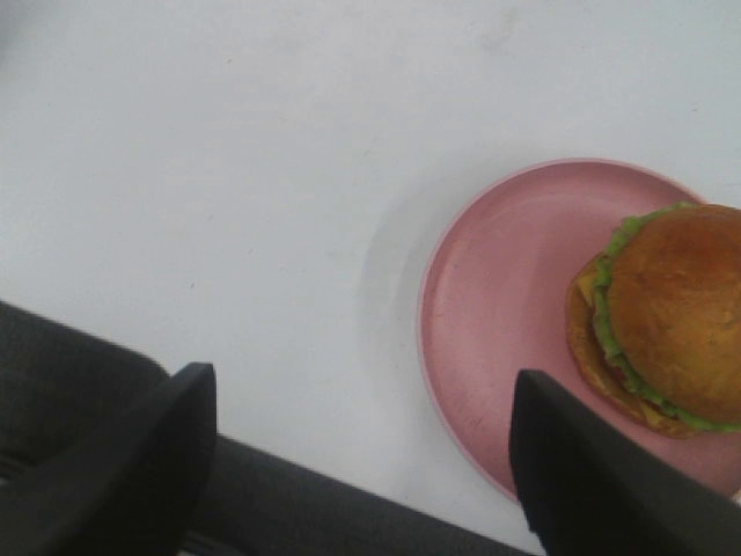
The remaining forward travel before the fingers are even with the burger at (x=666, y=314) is 12.8 cm.
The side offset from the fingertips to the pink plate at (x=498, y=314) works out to 7.8 cm right.
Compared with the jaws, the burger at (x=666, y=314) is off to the right.
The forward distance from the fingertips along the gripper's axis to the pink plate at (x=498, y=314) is 19.7 cm.
